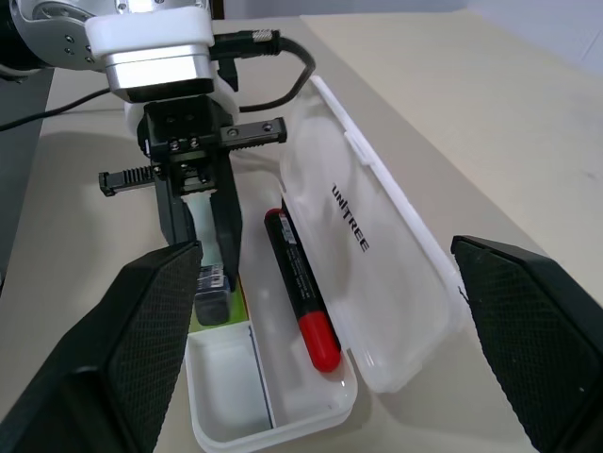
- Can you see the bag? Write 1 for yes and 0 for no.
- 0
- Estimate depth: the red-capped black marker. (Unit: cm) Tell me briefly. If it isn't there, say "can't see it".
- 23.1 cm from the camera.
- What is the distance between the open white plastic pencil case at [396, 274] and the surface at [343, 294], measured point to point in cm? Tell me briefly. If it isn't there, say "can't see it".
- Just about 5.5 cm.
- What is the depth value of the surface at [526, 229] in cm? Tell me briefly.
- Approximately 29.6 cm.
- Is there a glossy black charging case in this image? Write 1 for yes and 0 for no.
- 0
